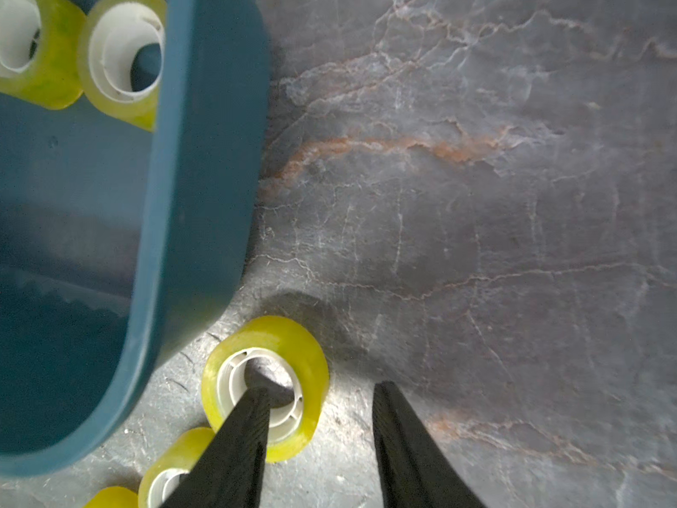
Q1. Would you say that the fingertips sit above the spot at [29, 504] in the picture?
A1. yes

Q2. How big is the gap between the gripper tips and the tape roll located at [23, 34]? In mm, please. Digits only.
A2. 196

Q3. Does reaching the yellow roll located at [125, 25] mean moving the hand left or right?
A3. left

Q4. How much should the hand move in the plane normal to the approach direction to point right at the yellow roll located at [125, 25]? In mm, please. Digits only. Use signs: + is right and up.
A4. (-79, 111)

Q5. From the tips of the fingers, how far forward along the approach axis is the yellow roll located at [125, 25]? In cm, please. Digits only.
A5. 7

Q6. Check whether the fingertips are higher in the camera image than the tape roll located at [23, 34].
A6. no

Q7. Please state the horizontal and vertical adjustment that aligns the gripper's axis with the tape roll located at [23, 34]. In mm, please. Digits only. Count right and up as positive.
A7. (-135, 111)

